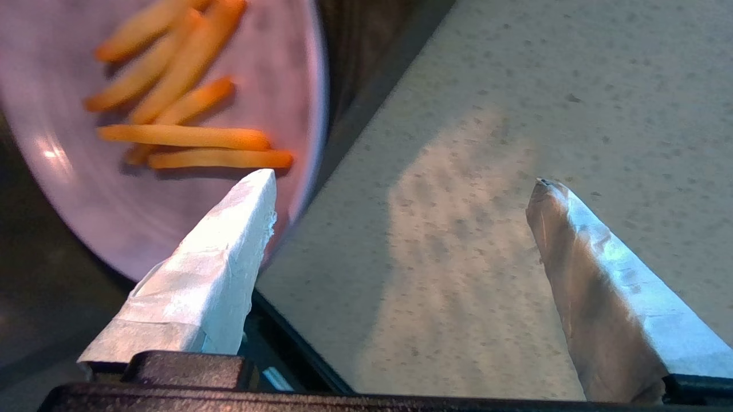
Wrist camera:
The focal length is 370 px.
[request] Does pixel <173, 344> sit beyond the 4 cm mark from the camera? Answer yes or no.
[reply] Yes.
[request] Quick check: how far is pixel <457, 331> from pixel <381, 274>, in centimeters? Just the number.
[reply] 5.4
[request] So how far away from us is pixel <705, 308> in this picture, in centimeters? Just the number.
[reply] 15.7
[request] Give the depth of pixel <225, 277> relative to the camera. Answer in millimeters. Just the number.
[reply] 80
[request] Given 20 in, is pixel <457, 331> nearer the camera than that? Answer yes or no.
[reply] Yes.
